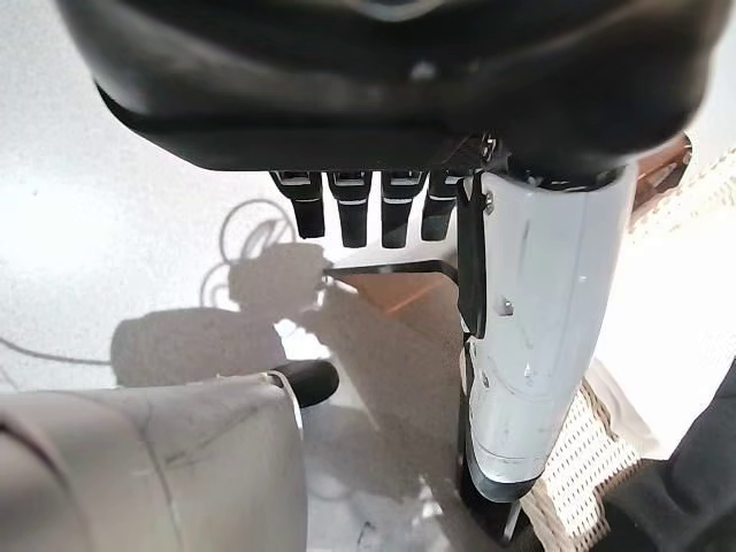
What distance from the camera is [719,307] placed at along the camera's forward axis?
10.56 inches

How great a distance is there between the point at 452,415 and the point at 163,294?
436mm

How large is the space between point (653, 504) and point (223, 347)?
45.5 cm

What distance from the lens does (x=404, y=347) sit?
564 millimetres

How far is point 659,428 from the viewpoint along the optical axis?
0.243 metres

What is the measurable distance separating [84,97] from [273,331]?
0.372m

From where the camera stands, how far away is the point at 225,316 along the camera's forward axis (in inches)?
19.21

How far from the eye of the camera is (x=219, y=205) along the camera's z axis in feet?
1.640

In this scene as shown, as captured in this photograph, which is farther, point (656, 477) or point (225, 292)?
point (225, 292)

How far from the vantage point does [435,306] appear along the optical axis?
58.6cm

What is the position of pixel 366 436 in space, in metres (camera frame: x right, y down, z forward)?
(-0.015, 0.235, 0.532)

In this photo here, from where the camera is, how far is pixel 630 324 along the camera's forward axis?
0.242m

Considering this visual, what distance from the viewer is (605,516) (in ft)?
0.918

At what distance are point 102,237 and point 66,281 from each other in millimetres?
63

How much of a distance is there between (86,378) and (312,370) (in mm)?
257

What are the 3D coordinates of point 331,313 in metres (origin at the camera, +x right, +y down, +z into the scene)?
(-0.065, 0.061, 0.535)

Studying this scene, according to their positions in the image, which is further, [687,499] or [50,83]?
[50,83]

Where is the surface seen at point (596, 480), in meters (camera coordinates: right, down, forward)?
(0.164, 0.156, 0.280)

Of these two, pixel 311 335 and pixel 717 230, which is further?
pixel 311 335

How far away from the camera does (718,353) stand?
0.267m

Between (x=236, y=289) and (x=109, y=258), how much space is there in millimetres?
147
